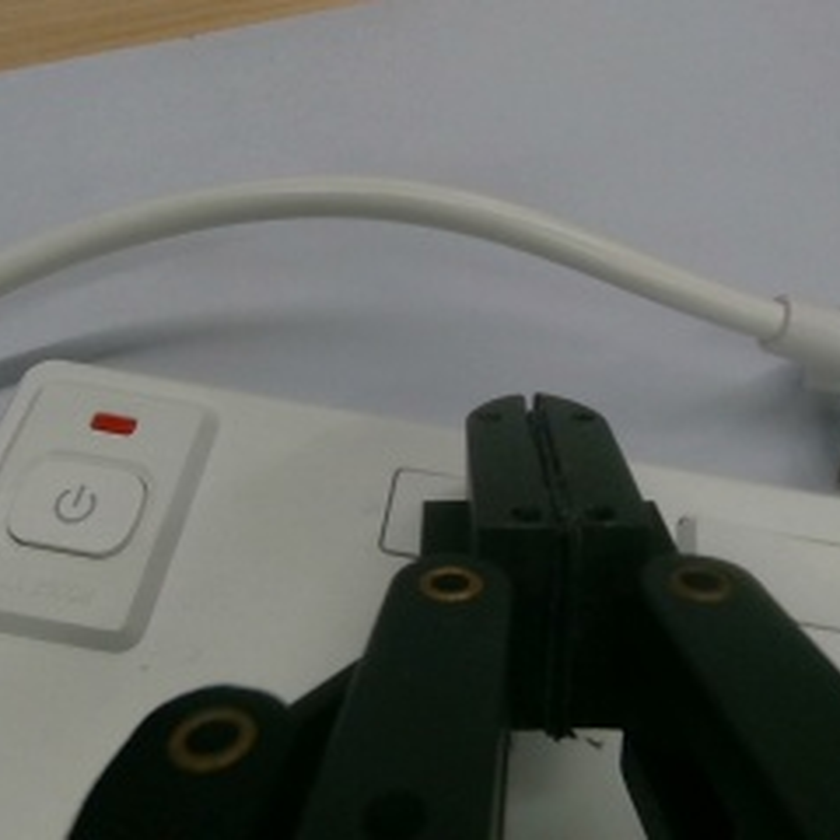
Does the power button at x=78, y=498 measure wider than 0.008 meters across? Yes
